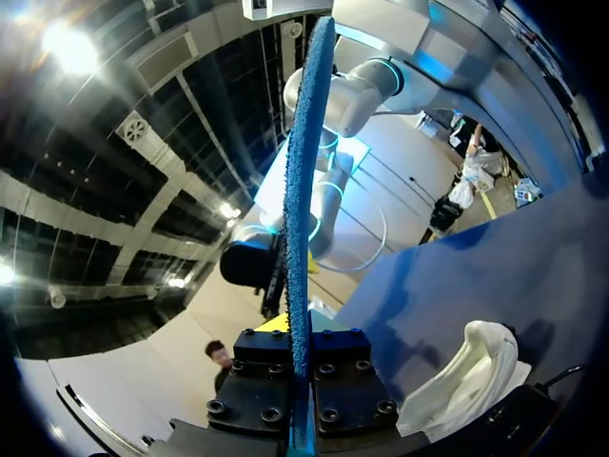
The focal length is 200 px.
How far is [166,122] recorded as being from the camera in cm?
303.3

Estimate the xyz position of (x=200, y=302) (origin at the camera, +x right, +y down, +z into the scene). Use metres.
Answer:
(-1.366, 0.920, 2.331)

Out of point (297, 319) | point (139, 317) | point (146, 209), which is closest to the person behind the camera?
point (297, 319)

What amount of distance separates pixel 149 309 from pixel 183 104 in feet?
20.374

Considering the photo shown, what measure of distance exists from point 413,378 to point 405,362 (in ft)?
0.179

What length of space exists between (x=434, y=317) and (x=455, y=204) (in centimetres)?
204.3

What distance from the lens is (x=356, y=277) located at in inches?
84.36

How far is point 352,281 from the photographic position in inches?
84.37

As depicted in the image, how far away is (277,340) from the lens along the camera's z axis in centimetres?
7.7

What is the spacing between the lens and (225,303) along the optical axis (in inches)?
90.27

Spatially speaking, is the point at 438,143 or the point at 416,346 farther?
the point at 438,143

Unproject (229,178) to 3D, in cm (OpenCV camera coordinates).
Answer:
(-228.2, -171.2, 586.2)

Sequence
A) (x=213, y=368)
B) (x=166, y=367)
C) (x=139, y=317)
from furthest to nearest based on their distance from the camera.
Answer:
(x=139, y=317), (x=213, y=368), (x=166, y=367)

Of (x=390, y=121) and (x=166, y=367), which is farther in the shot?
(x=390, y=121)

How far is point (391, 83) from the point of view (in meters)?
0.379

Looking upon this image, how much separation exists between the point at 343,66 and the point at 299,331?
70.3 centimetres

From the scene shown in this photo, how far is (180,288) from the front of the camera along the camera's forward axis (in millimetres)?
6279

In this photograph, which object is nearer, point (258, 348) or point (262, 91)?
point (258, 348)

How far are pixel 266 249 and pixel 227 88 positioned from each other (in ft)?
16.903

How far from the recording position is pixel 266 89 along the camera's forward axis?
4.619m

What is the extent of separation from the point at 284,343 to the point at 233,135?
229.69 inches

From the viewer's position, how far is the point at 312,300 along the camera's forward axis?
199.1 cm

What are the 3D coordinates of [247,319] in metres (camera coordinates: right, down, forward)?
(-0.671, 1.053, 2.245)
